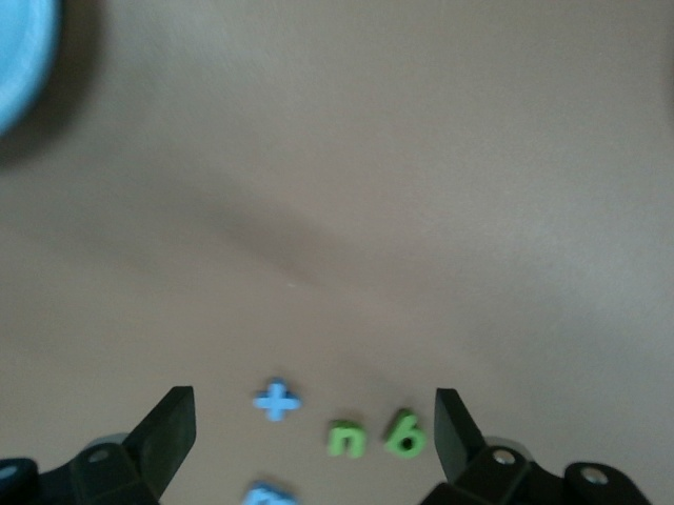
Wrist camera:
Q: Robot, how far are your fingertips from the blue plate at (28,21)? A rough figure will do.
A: about 10 in
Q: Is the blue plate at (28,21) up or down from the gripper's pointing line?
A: up
